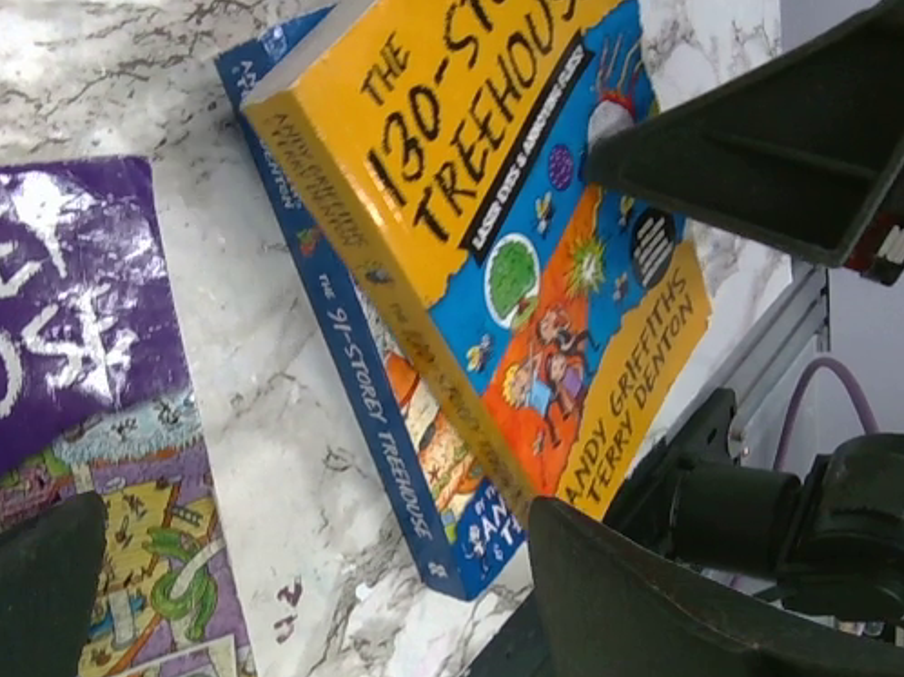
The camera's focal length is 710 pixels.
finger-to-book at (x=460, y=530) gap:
11.3 centimeters
